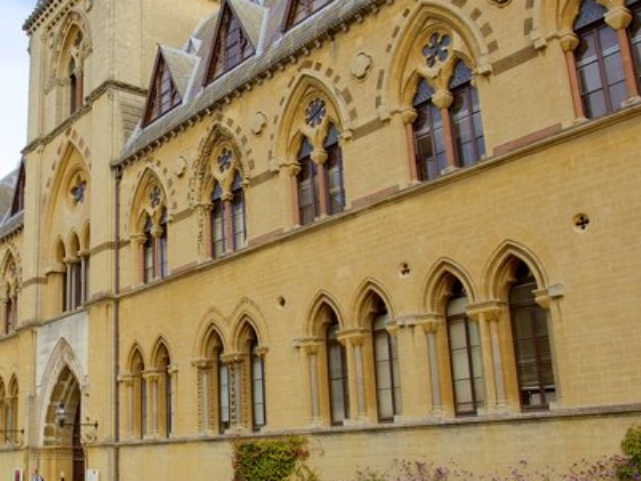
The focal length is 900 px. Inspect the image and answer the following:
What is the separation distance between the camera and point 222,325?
23.2 meters

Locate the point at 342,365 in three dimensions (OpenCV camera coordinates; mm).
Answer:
(394, 2680, 20332)

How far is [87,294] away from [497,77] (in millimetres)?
17700

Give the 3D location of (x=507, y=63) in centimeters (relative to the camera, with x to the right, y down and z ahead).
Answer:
(323, -319, 1701)

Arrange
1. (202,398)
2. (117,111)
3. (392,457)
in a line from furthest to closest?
1. (117,111)
2. (202,398)
3. (392,457)

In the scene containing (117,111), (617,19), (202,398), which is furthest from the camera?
(117,111)

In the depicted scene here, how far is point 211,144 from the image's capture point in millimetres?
24654

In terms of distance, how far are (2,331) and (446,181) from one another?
2693cm

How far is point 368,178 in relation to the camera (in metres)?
19.6

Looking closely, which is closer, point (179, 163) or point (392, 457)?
point (392, 457)

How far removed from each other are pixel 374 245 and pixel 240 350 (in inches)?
217

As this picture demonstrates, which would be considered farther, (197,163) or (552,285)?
(197,163)

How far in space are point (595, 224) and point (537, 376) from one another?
278cm

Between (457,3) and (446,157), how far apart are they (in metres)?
2.94

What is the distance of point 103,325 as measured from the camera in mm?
28319

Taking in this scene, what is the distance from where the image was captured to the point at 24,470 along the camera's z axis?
31.3 m

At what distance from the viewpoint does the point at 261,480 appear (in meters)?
20.6

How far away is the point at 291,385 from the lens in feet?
68.7

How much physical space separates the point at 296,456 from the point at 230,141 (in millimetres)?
8392

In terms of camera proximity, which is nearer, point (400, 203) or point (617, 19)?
point (617, 19)

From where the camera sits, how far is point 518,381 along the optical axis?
16.5 meters

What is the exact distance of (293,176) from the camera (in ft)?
72.0

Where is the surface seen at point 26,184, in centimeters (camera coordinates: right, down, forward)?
(-1169, -219, 3468)
